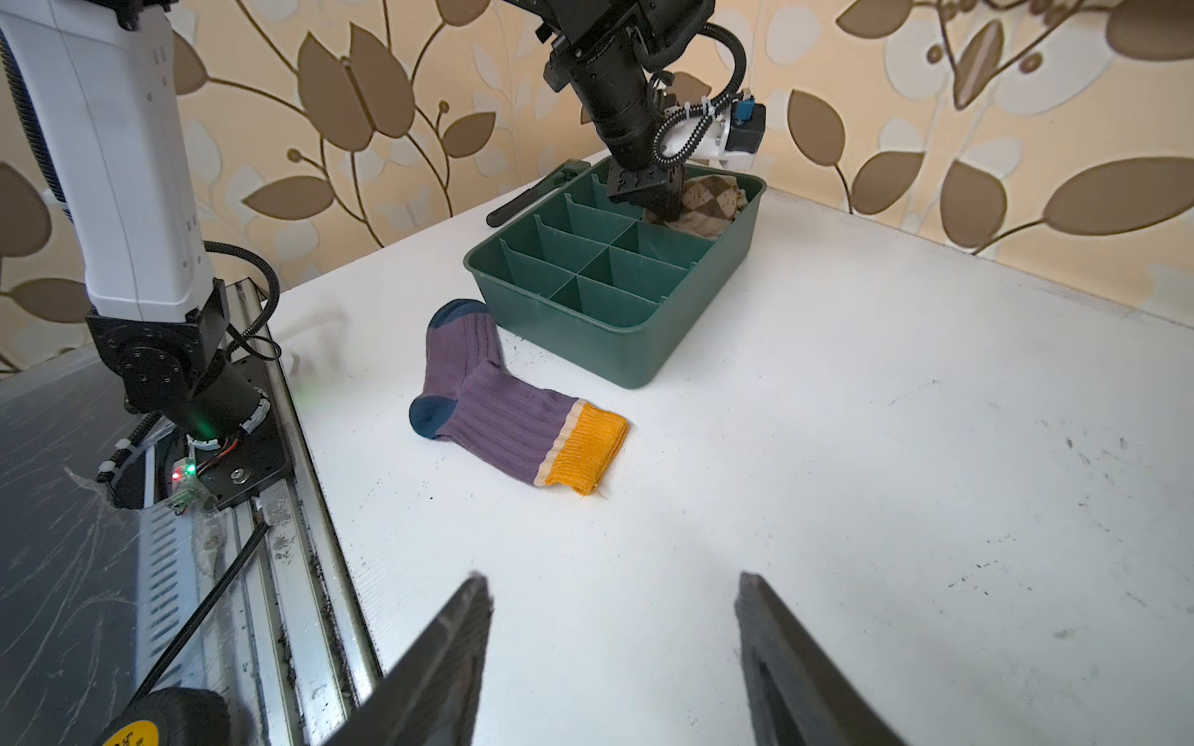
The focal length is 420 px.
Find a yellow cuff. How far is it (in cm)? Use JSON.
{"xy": [591, 439], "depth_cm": 36.4}
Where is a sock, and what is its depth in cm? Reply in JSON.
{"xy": [532, 431], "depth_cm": 38.1}
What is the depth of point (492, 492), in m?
0.356
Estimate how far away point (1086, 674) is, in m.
0.238
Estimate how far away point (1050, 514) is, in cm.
29.9
